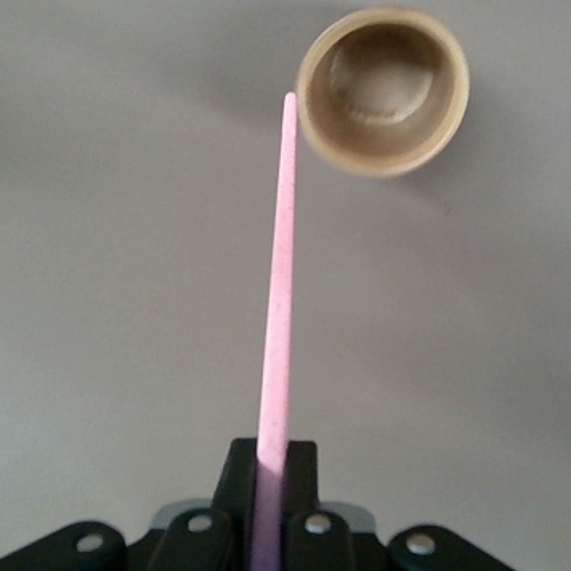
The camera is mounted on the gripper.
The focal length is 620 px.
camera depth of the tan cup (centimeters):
40.6
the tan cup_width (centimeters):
8.0
